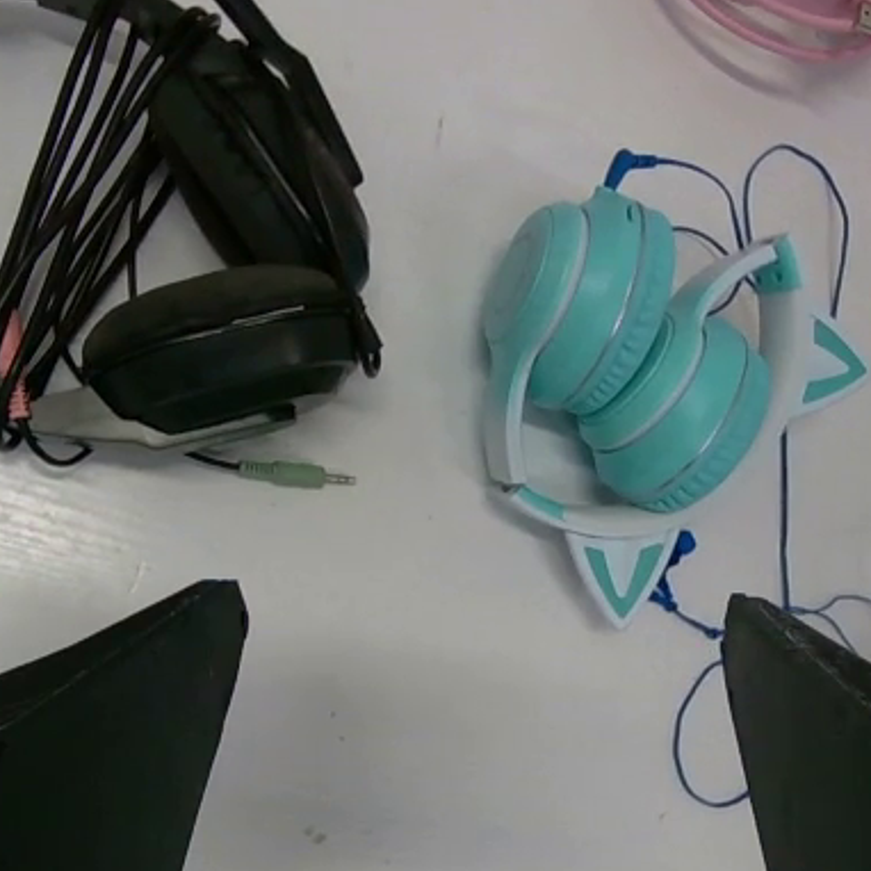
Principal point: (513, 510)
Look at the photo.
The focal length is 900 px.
**Could you estimate how far the headphones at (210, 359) is from the gripper's fingertips in each direction? Please give signed x, y, z in inches, where the axes are x right, y down, z forward.**
(-3.3, -2.4, 4.6)

